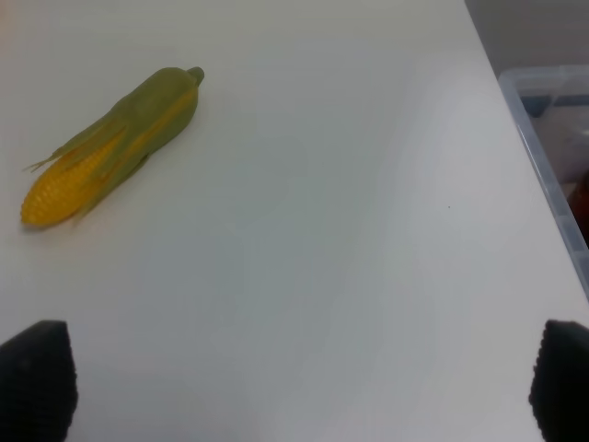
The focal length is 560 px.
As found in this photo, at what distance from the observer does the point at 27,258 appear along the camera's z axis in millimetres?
426

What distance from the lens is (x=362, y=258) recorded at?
1.440ft

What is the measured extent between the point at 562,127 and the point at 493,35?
180mm

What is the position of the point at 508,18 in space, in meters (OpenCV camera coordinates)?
(0.270, -0.258, 0.721)

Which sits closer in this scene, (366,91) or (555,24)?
(366,91)

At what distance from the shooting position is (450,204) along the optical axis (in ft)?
1.555

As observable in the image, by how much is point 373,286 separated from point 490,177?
158mm

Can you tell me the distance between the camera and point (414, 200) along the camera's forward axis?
475mm

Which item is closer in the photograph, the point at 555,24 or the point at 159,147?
the point at 159,147

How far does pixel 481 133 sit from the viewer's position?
524 mm

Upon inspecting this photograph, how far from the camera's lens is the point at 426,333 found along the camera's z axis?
405mm

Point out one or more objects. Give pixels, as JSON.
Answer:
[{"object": "clear plastic bin", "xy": [552, 147]}]

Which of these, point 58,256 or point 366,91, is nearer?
point 58,256

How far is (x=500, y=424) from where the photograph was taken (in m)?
0.370

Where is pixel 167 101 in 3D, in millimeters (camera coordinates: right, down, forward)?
(-108, -100, 470)

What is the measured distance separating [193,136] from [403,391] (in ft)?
0.923

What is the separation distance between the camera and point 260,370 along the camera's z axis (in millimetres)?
383

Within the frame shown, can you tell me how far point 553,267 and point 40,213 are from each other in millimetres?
392
